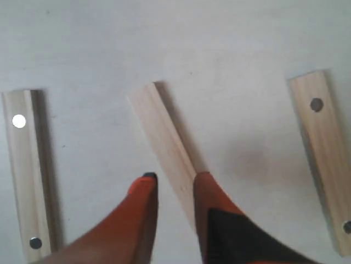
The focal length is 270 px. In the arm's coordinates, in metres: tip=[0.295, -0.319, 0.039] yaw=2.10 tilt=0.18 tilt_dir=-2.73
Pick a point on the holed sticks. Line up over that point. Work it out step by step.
Holed sticks: at (26, 174)
Spot straight below the gripper: (175, 162)
Gap right in the picture ≈ -0.085 m
Gap up in the picture ≈ -0.007 m
Picture right, in the arm's axes = (cos(yaw), sin(yaw)) = (cos(2.10), sin(2.10)) = (-0.505, 0.863)
Picture up, in the arm's axes = (-sin(yaw), cos(yaw)) = (-0.863, -0.505)
Move = gap right * picture right + gap up * picture up = -0.085 * (-0.505, 0.863) + (-0.007) * (-0.863, -0.505) = (0.049, -0.070) m
New position = tip + move = (0.295, -0.319) + (0.049, -0.070) = (0.344, -0.389) m
Length of the move = sqrt(0.049^2 + (-0.070)^2) = 0.085 m
Lined up before moving (within 0.02 m)? 0.085 >= 0.02, so no
